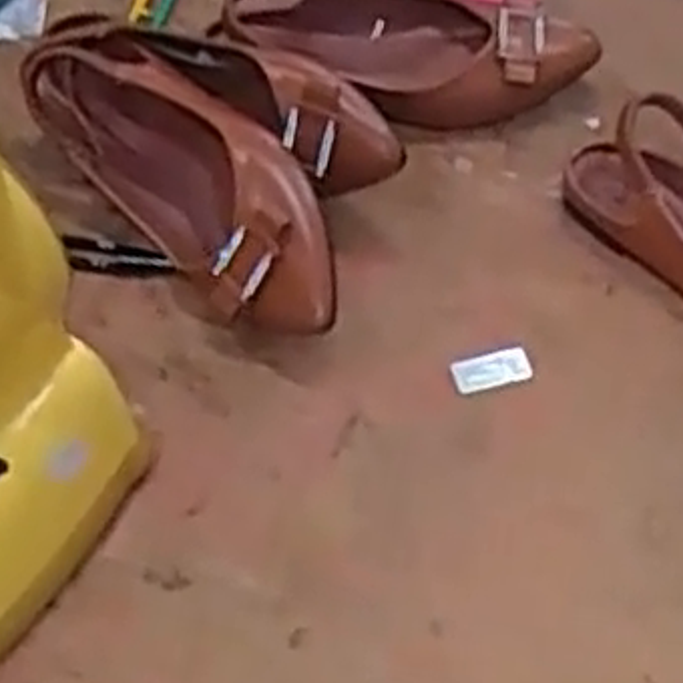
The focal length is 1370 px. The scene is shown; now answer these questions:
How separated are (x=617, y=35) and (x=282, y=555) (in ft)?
1.356

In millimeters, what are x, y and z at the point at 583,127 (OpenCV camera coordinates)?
(149, -131, 830)

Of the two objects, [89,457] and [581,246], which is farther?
[581,246]

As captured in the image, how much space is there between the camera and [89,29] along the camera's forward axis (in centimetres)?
79.7

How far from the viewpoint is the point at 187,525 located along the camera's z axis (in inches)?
26.23

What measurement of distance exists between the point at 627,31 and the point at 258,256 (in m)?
0.310

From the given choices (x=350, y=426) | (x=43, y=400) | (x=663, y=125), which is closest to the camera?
(x=43, y=400)

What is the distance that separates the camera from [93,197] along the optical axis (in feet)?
2.616

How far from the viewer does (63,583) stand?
0.639 meters

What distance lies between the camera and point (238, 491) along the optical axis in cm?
67.4

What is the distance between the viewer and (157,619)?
63.9 centimetres

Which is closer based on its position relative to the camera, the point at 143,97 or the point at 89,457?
the point at 89,457

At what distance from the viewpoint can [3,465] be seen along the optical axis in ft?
1.978

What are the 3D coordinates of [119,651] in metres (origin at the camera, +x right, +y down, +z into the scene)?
(-0.100, 0.140, 0.629)

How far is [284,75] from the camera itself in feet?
2.487

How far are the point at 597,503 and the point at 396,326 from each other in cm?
14.6

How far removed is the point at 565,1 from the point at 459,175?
0.172 meters

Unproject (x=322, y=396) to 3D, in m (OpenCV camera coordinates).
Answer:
(-0.010, 0.029, 0.711)

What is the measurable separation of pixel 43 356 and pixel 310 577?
16.2 cm

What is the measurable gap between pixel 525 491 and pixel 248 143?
0.242m

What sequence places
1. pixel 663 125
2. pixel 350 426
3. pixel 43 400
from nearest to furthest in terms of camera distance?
pixel 43 400
pixel 350 426
pixel 663 125

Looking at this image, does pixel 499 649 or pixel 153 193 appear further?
pixel 153 193

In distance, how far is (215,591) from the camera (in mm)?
645
